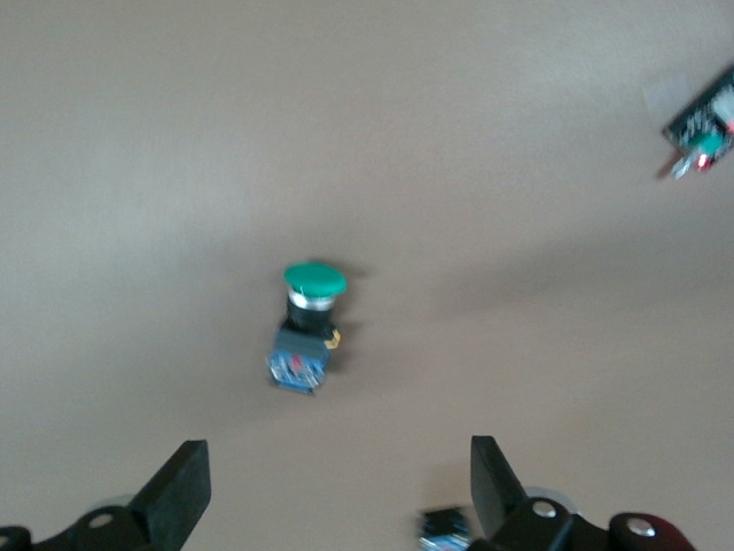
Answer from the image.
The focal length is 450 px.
Camera distance of the green button at (314,280)?
A: 2.7 in
B: 10.6 in
C: 5.3 in
B
Determine whether the gripper is lined up with the green button at (314,280) to a tolerance of 1 in.
A: No
B: Yes
A
left/right distance from the fingertips to the small circuit board at (702,131)
A: 7.7 in right
B: 7.7 in left
A
How far forward is the small circuit board at (702,131), measured from the fingertips along where the gripper points?
A: 3.7 in
B: 1.1 in
C: 2.0 in
A
